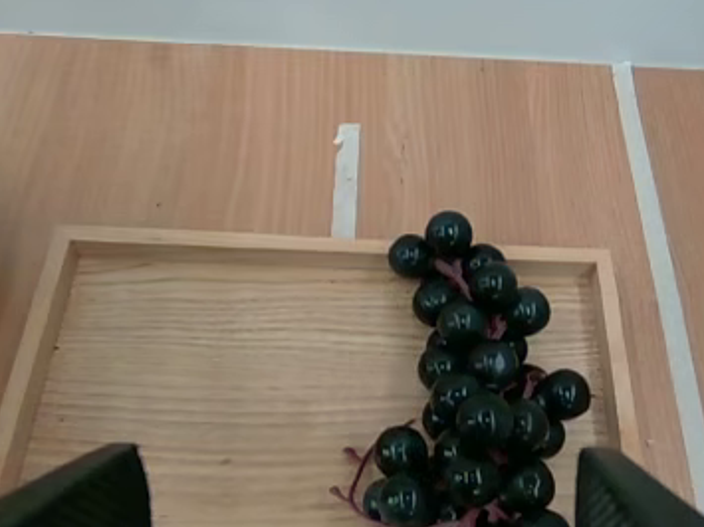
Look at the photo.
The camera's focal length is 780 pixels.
point column 116, row 185 range from camera: 41.5 centimeters.
point column 276, row 220 → point column 639, row 28 length: 24.0 centimeters.
larger camera distance point column 385, row 149 or point column 401, row 300: Point column 385, row 149.
shallower of point column 276, row 220 and point column 143, row 391: Point column 143, row 391.
sensor-to-point column 328, row 131 distance: 43.3 centimeters.
